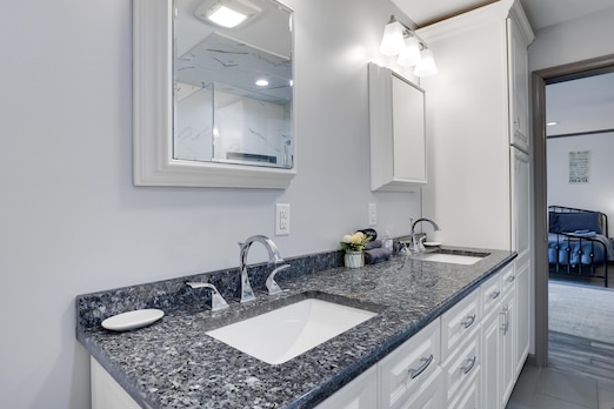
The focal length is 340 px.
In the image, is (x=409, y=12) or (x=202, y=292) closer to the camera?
(x=202, y=292)

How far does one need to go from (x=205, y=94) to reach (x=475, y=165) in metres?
1.83

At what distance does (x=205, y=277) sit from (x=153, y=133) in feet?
1.50

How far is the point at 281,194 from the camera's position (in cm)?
137

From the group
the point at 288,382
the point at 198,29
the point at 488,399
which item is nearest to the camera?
the point at 288,382

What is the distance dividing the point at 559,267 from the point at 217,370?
6249 millimetres

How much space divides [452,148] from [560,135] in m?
5.68

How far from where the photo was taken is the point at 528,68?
2.61 m

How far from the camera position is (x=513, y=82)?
7.01ft

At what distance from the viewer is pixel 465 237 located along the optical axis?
2.29 m

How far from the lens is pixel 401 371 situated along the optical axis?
33.9 inches

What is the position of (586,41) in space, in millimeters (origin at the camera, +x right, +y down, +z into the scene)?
(1940, -1133, 2382)

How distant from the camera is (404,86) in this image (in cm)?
206

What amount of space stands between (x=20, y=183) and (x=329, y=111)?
3.92ft

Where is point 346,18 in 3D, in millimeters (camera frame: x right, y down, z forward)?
(200, -946, 1728)

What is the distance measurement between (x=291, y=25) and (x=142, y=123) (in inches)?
29.8

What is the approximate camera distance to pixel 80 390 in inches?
33.3

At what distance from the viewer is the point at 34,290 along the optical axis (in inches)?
30.7

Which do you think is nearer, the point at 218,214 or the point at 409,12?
the point at 218,214

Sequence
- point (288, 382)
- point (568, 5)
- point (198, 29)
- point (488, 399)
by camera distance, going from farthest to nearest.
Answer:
point (568, 5) → point (488, 399) → point (198, 29) → point (288, 382)

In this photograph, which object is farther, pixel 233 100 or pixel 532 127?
pixel 532 127

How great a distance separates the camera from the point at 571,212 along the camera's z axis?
6380 millimetres

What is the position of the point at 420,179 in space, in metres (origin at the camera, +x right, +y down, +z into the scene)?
(0.70, -0.16, 2.13)
